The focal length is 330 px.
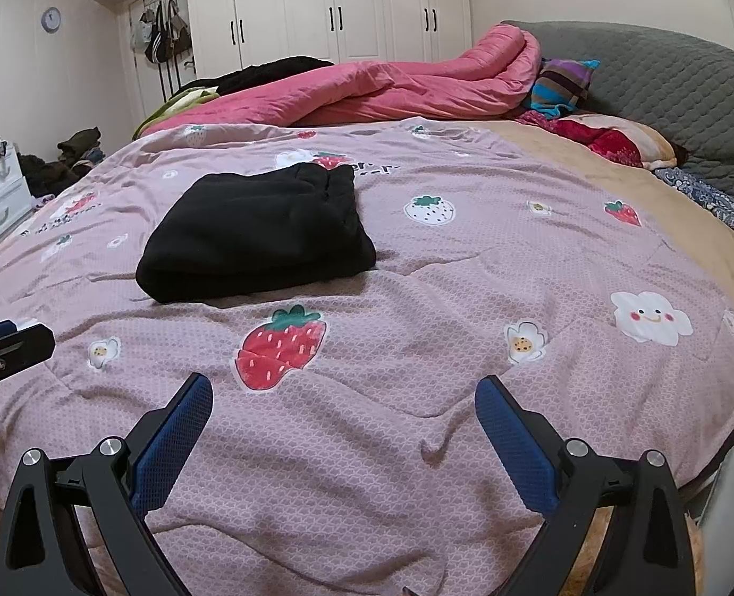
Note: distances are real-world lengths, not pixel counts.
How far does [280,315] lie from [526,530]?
199 millimetres

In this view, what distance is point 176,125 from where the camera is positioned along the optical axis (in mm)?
803

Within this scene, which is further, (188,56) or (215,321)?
(188,56)

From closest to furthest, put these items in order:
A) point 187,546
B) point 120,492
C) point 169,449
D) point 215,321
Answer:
point 120,492 → point 169,449 → point 187,546 → point 215,321

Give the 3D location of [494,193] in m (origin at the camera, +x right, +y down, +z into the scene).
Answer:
(0.172, -0.137, 0.398)

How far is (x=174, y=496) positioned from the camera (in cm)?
11.8

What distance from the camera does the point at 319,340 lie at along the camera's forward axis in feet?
0.657

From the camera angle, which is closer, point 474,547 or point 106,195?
point 474,547

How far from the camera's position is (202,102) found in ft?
3.226

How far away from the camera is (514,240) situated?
308mm

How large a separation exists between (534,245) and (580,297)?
0.338 feet

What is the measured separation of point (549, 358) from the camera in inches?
6.56

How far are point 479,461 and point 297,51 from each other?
112.14 inches

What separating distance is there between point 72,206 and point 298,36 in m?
2.373

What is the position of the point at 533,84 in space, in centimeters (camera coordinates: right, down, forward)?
(74.0, -90.2, 104.6)

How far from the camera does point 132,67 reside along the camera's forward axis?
6.672ft

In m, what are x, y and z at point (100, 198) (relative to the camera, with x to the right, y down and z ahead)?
(-0.567, -0.210, 0.500)

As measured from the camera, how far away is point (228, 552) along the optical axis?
0.338 ft

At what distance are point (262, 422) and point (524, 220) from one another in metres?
0.344

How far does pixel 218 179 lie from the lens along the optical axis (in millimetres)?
369

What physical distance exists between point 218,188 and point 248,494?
291 mm

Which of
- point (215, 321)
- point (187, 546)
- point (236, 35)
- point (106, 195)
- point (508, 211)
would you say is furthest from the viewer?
point (236, 35)

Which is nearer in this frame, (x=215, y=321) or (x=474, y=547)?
(x=474, y=547)
